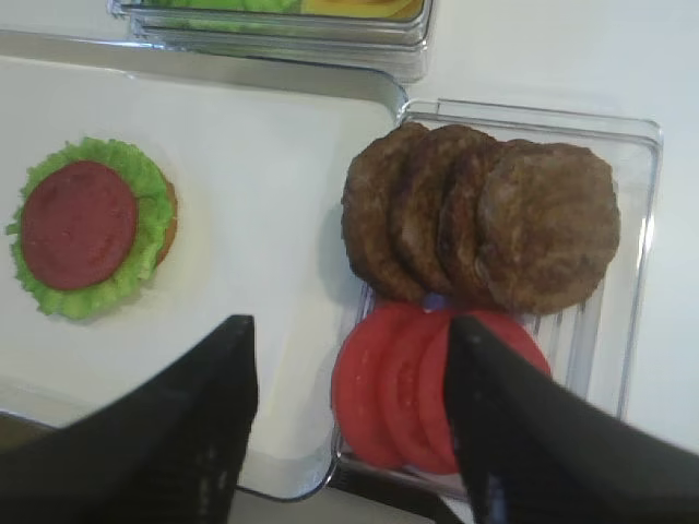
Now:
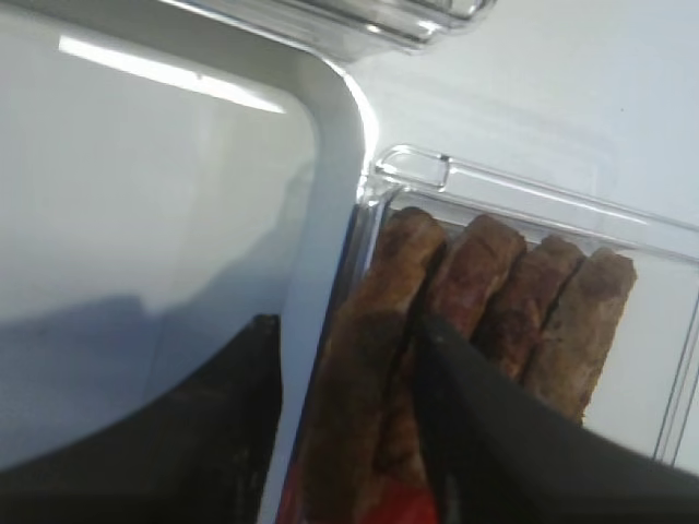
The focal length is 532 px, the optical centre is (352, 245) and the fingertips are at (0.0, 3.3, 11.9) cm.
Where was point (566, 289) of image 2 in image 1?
[508, 153]
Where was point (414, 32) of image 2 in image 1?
[406, 41]
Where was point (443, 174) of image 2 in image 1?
[437, 108]
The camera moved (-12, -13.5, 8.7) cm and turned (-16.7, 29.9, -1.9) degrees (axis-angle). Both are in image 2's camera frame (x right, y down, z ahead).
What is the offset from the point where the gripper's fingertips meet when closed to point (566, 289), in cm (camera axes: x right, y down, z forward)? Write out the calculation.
Match in image 1: (508, 153)
Lens distortion: small
Without the rotation = (508, 153) rotated by (16.7, -29.9, 1.9) degrees = (229, -20)
Parallax in x = 229 - 566 = -337 px
Pixels from centre = 229 - 352 = -123 px
Depth = (focal length * move right - pixels from centre * move ahead) / parallax = (532 * (-12) - (-123) * 8.7) / (-337) = (-6384 - (-1070.1)) / (-337) = -5313.9 / (-337) = 15.8 cm
Right of the camera = (x - centre x) * depth / focal length = (566 - 352) * 15.8 / 532 = 6.4 cm
Down from the camera = (y - centre y) * depth / focal length = (289 - 245) * 15.8 / 532 = 1.3 cm
Offset = (right, down, depth) - fingertips = (6.4, 1.3, 15.8) - (0.0, 3.3, 11.9) = (6.4, -2.0, 3.9) cm
Would the fingertips close on that exact spot? no
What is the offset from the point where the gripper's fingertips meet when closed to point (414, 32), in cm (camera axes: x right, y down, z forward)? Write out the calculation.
Match in image 1: (406, 41)
Lens distortion: small
Without the rotation = (406, 41) rotated by (16.7, -29.9, 1.9) degrees = (106, -204)
Parallax in x = 106 - 414 = -308 px
Pixels from centre = 106 - 352 = -246 px
Depth = (focal length * move right - pixels from centre * move ahead) / parallax = (532 * (-12) - (-246) * 8.7) / (-308) = (-6384 - (-2140.2)) / (-308) = -4243.8 / (-308) = 13.8 cm
Right of the camera = (x - centre x) * depth / focal length = (414 - 352) * 13.8 / 532 = 1.6 cm
Down from the camera = (y - centre y) * depth / focal length = (32 - 245) * 13.8 / 532 = -5.5 cm
Offset = (right, down, depth) - fingertips = (1.6, -5.5, 13.8) - (0.0, 3.3, 11.9) = (1.6, -8.8, 1.9) cm
Would the fingertips close on that exact spot? no
